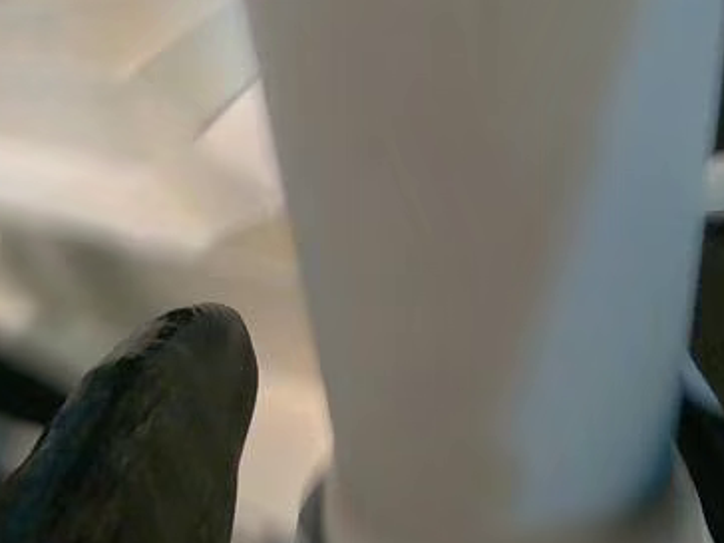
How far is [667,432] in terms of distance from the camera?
88 mm

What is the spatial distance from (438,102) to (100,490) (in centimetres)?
4.0

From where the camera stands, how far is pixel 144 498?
6.9cm

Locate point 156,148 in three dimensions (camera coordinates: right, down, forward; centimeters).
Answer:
(-7.2, -4.4, 28.2)

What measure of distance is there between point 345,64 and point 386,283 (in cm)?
1.9

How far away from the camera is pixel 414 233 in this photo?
0.06 m

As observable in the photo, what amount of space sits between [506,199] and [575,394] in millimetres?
24

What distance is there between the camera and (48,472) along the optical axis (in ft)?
0.22

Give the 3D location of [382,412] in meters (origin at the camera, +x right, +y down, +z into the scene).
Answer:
(0.002, 0.013, 0.076)

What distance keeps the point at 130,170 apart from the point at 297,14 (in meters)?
0.23

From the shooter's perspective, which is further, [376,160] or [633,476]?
[633,476]

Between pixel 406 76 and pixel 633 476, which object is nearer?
pixel 406 76

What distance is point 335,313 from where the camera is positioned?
71 millimetres

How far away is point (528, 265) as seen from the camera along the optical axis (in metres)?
0.06

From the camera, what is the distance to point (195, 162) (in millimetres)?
282

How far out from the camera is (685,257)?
7.8cm

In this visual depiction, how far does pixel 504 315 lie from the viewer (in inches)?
2.64

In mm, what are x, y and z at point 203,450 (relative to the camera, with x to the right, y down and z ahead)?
(-16, 18, 83)

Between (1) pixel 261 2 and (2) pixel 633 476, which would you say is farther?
(2) pixel 633 476

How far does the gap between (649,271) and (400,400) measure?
0.03 meters
